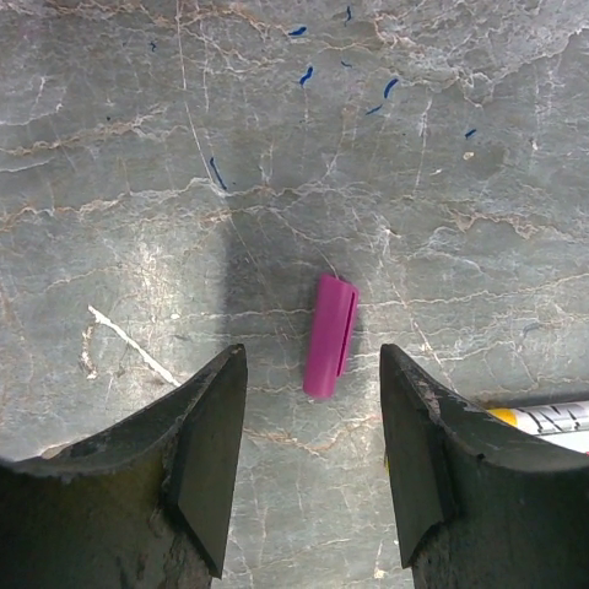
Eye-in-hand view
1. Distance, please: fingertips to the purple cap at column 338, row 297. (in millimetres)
Approximately 21 mm.
